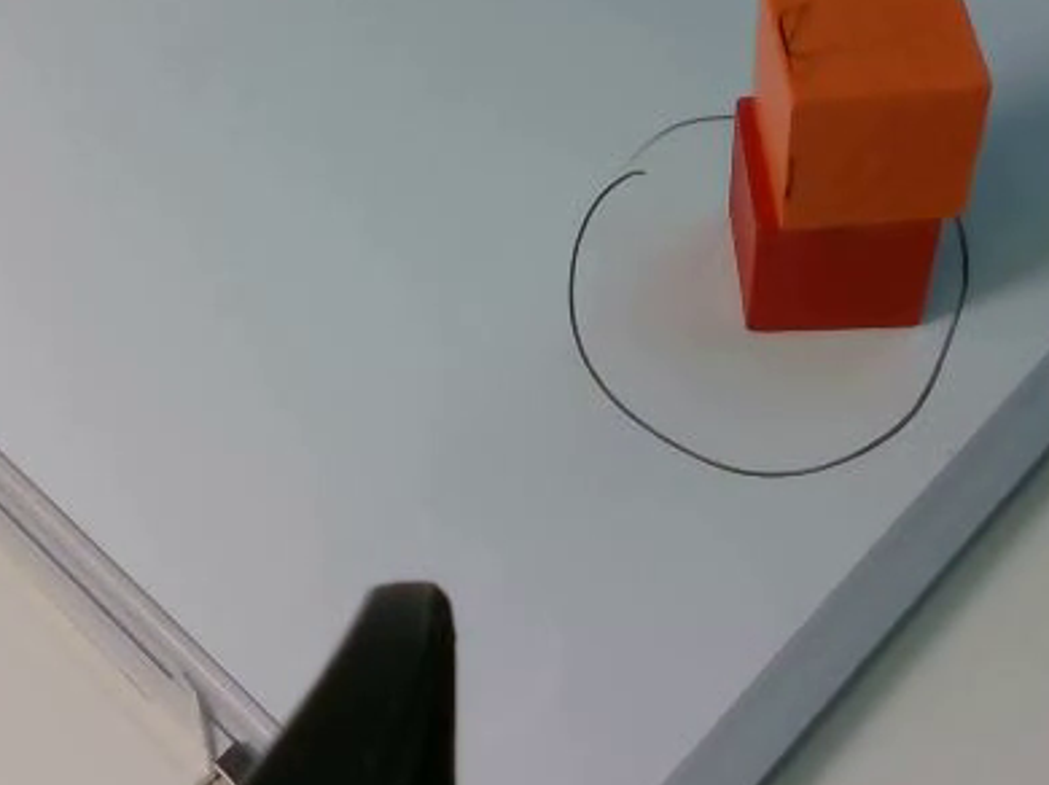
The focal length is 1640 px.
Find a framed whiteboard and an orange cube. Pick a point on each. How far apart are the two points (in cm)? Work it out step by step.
Framed whiteboard: at (186, 22), depth ≈ 59.5 cm
Orange cube: at (875, 81), depth ≈ 41.4 cm
Offset across the image ≈ 21.4 cm
Depth offset = 59.5 - 41.4 = 18.1 cm
Straight-line distance = sqrt(offset across the image^2 + depth offset^2) = sqrt(21.4^2 + 18.1^2) = 28.0 cm
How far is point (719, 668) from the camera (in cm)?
42.1
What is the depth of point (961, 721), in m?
0.413
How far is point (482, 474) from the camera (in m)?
0.463
